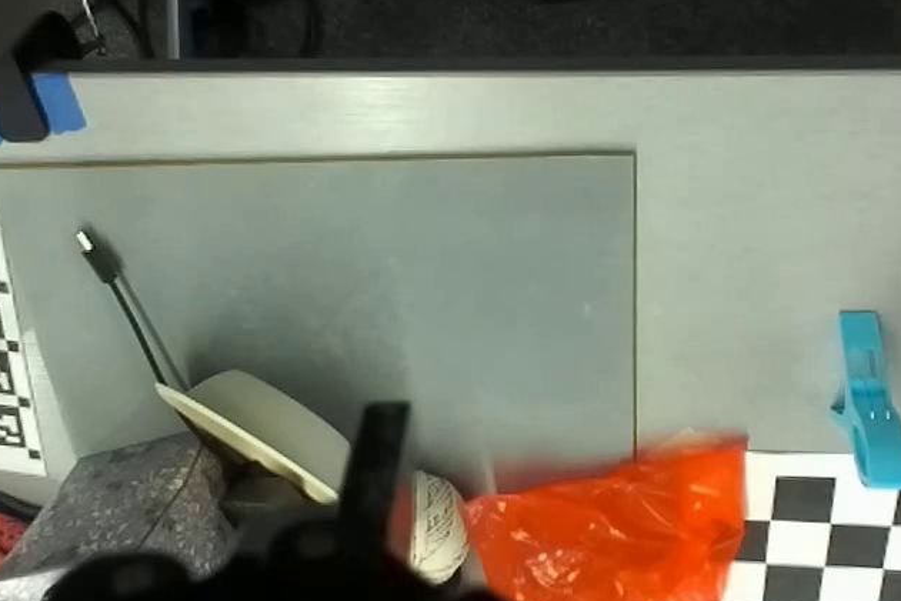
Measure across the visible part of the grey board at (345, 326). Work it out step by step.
True size ≈ 41.9 cm
Opposite edges: (38, 333), (633, 321)
Size in pixels = √((633 − 38)² + (333 − 321)²) = 595 px
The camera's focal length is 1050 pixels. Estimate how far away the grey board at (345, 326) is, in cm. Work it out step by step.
Depth = focal length × true size / size in pixels = 1050 × 41.9 / 595 = 73.9 cm
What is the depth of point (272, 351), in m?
0.73
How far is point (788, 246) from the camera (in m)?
0.63
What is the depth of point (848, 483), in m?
0.71
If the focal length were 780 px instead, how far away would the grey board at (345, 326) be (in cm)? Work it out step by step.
Depth = focal length × true size / size in pixels = 780 × 41.9 / 595 = 54.9 cm
